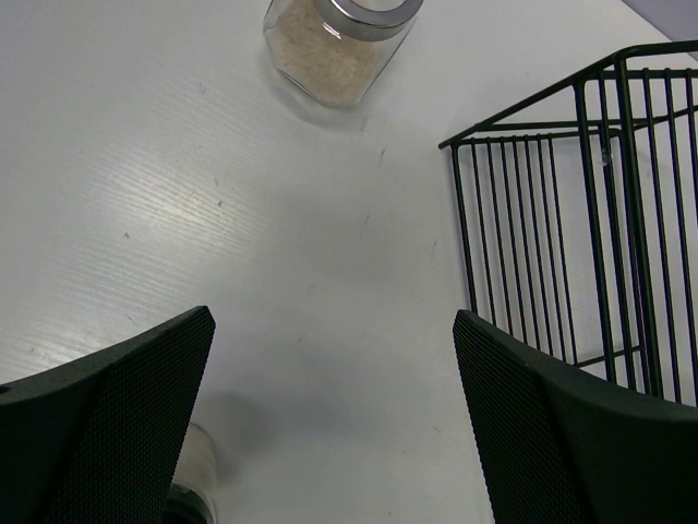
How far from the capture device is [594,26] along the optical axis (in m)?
0.41

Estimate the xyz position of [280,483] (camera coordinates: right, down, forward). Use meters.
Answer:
(-0.049, 0.162, 0.315)

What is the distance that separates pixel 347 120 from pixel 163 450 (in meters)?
0.27

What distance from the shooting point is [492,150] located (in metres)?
0.37

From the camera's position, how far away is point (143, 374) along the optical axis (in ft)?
0.34

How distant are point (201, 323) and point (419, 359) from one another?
9.47 inches

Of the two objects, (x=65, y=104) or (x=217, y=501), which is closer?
(x=65, y=104)

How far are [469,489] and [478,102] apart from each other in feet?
1.10

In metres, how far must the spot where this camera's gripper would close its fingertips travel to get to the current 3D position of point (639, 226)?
0.16

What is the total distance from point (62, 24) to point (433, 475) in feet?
1.39

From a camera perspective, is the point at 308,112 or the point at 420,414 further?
the point at 420,414

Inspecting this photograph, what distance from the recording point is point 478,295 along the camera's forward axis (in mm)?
365

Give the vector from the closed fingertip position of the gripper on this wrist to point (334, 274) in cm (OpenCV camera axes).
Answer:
(-0.4, -1.0, 17.7)

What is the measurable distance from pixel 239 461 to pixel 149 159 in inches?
8.66

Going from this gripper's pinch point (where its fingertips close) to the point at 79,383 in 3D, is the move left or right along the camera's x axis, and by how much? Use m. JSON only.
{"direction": "left", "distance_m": 0.045}

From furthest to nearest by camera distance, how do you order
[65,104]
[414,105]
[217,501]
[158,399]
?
[414,105], [217,501], [65,104], [158,399]

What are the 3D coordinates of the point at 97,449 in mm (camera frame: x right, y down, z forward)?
(-50, 37, 84)

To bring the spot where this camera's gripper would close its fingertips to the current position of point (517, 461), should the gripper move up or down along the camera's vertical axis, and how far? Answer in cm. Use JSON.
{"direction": "down", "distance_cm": 2.6}

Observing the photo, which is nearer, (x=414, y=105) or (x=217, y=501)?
(x=217, y=501)

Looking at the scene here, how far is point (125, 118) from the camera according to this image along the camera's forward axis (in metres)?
0.28

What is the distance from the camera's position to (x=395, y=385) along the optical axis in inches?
13.50

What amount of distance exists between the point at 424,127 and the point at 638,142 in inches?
9.60

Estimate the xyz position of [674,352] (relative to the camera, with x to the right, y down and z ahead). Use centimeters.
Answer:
(32.1, 8.5, 41.3)

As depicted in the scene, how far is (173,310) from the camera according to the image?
0.29 meters

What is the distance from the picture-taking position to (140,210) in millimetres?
284

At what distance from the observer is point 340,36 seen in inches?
9.50

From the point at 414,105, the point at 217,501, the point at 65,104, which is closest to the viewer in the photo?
the point at 65,104
